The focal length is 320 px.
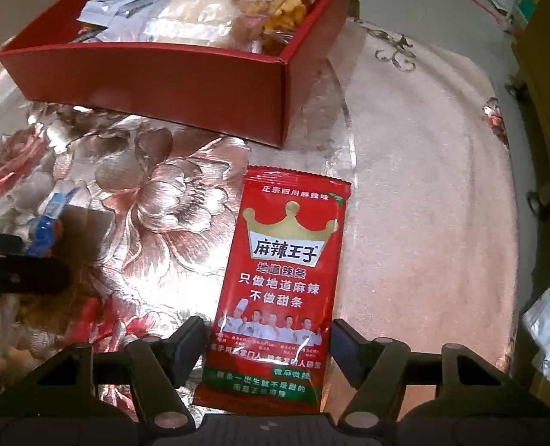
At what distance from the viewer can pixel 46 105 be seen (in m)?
0.235

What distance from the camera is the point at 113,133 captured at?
0.698 feet

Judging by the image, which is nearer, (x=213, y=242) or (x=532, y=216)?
(x=213, y=242)

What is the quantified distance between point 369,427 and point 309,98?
218mm

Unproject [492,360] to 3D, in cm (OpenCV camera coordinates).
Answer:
(12.9, 7.8, 14.5)

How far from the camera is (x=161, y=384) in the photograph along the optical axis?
0.216 feet

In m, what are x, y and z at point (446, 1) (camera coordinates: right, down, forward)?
(0.643, -0.858, 0.873)

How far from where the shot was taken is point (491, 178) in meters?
0.196

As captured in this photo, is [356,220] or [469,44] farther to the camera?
[469,44]

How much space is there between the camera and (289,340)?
13.6cm

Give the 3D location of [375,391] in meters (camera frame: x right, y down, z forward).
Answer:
(0.023, 0.038, 0.064)

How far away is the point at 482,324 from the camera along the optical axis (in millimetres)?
155

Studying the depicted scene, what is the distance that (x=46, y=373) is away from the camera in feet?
0.196

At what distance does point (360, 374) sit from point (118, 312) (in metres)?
0.134

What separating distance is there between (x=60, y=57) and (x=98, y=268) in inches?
6.27

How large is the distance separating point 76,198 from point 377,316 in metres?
0.204

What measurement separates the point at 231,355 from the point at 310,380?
0.036 m

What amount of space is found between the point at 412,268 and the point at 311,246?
0.201 ft

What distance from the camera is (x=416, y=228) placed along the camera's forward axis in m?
0.180

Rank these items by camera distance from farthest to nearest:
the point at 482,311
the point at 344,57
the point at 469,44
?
the point at 469,44 > the point at 344,57 > the point at 482,311

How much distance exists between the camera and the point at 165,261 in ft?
0.566

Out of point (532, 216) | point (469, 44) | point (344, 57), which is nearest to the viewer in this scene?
point (344, 57)

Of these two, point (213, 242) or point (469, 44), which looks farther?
point (469, 44)
